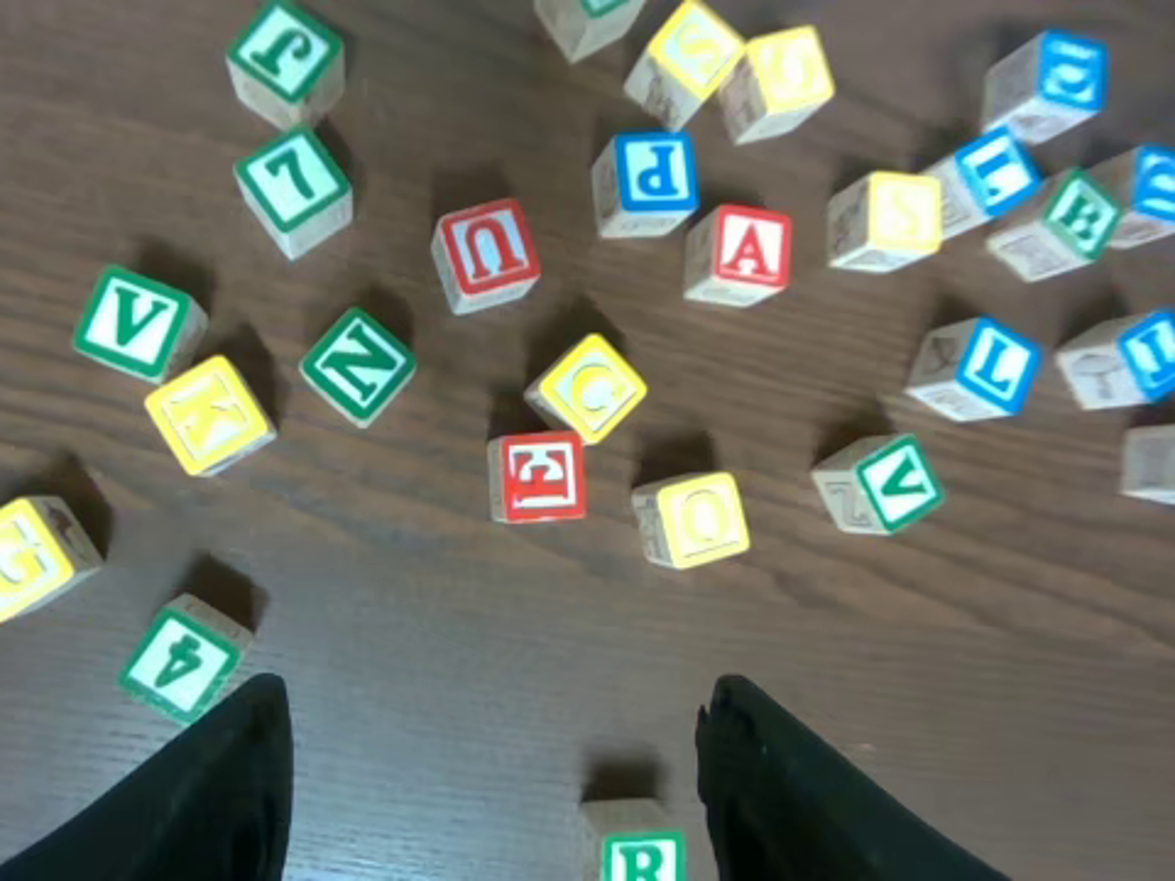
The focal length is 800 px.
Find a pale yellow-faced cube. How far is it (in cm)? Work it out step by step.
Position in the image: (884, 211)
Edge pixels: (884, 172), (884, 272)
Size in the image = 272 - 172 = 100 px
True size ~ 4.0 cm
Distance = focal length * true size / size in the image = 800 * 4.0 / 100 = 32.0 cm
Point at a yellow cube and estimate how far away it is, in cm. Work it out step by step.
Position in the image: (689, 505)
Edge pixels: (680, 477), (701, 562)
Size in the image = sqrt((701 - 680)**2 + (562 - 477)**2) = 88 px
True size ~ 3.2 cm
Distance = focal length * true size / size in the image = 800 * 3.2 / 88 = 29.1 cm
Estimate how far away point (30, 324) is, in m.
0.283
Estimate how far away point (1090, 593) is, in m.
0.344
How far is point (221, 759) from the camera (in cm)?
7.5
